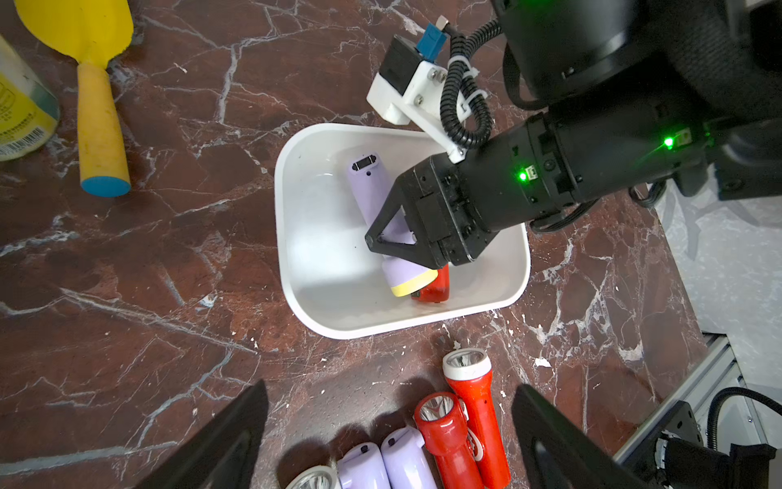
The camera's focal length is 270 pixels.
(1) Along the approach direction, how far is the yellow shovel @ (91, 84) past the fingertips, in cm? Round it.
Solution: 18
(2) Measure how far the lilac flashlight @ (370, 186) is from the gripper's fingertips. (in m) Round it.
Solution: 0.17
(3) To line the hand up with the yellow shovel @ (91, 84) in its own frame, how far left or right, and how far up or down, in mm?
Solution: left: 229 and up: 95
